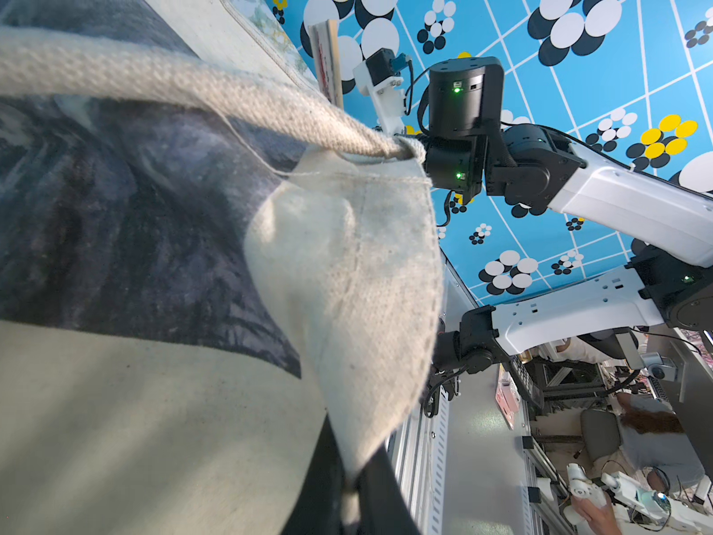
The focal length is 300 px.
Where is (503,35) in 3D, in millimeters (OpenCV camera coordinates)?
(259, -385, 526)

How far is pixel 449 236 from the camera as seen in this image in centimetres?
80.7

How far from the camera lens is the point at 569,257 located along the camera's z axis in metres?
0.753

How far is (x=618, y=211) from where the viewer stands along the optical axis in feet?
1.034

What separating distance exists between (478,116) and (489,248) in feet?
1.838

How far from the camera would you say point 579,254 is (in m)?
0.739

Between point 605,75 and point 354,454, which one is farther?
point 605,75

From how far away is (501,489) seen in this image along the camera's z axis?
67.3cm

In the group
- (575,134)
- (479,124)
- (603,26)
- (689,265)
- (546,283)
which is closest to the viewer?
(479,124)

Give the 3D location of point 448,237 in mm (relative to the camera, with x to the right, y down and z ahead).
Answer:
(243, -77, 811)

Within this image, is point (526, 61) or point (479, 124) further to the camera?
point (526, 61)

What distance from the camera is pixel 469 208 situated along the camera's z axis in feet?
2.436

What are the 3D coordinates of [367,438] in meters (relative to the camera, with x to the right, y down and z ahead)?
(0.003, 0.039, 0.076)

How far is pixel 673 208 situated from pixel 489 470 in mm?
575

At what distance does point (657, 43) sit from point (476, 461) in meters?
0.751

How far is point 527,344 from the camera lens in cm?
46.4

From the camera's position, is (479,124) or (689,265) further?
(689,265)

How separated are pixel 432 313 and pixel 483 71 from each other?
280mm

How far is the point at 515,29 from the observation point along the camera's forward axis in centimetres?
51.7

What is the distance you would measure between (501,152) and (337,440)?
0.308 metres

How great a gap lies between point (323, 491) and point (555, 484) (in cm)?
117.3

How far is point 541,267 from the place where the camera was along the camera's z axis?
0.790 m

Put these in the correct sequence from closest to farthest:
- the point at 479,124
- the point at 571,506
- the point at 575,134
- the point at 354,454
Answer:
1. the point at 354,454
2. the point at 479,124
3. the point at 575,134
4. the point at 571,506
